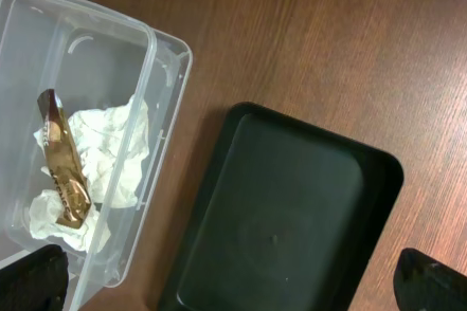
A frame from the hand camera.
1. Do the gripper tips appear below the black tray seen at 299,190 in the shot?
yes
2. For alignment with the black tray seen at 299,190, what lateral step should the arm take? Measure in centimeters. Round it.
right 8 centimeters
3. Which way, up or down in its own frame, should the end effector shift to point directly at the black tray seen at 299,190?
down
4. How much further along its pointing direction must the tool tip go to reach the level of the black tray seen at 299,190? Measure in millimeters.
254 millimeters
